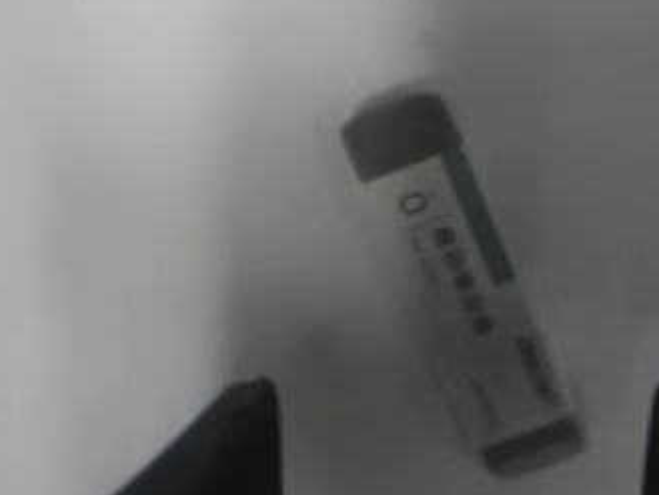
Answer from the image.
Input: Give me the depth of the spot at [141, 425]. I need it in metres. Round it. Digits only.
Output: 0.16
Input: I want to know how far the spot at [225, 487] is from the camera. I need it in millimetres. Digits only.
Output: 99
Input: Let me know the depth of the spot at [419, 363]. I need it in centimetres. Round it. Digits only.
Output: 16
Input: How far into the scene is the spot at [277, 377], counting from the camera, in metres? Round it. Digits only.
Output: 0.16
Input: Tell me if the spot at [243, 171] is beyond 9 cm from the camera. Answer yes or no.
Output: yes
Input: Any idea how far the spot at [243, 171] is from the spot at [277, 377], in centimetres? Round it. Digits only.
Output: 3
